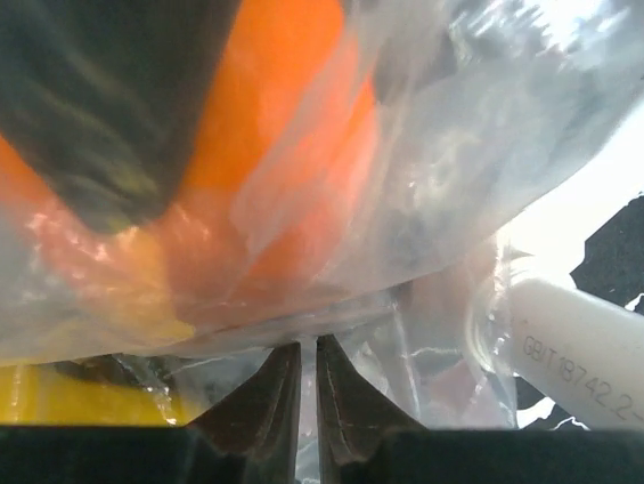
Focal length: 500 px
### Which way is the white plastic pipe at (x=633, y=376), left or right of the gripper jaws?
Right.

